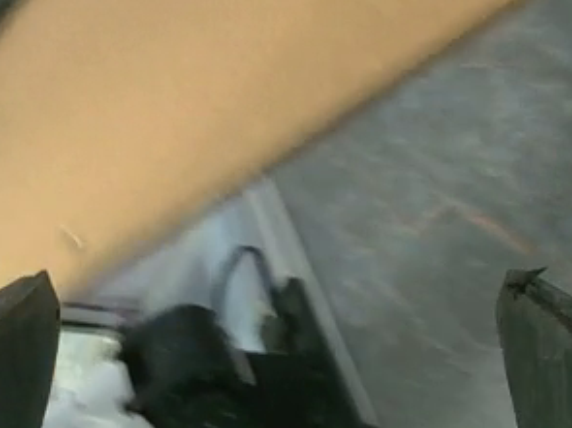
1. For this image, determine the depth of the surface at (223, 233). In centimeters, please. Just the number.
81.6
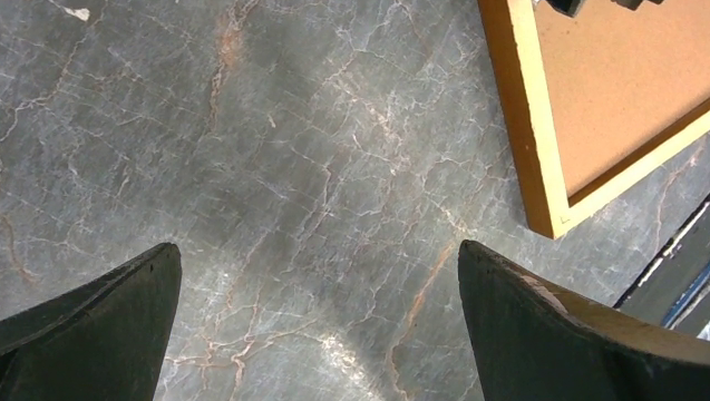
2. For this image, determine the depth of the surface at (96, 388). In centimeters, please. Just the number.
9.0
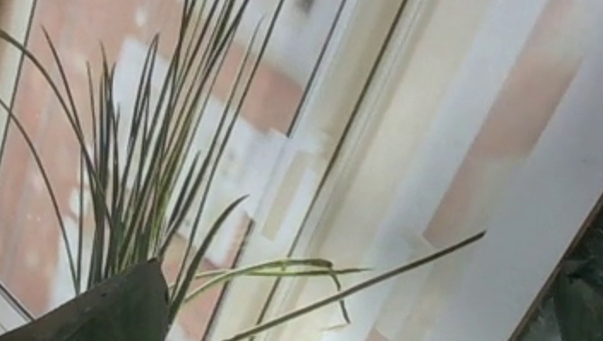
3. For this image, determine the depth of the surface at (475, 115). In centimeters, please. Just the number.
15.5
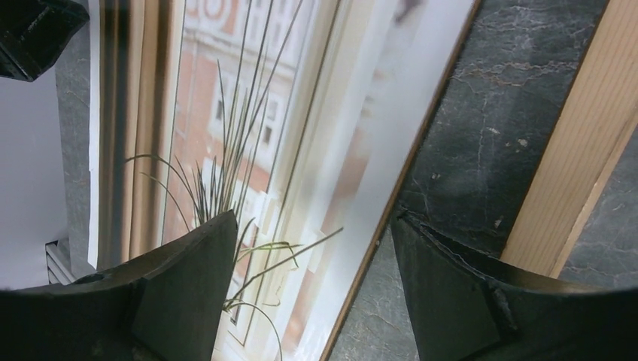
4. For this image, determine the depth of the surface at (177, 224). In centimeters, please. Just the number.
26.5
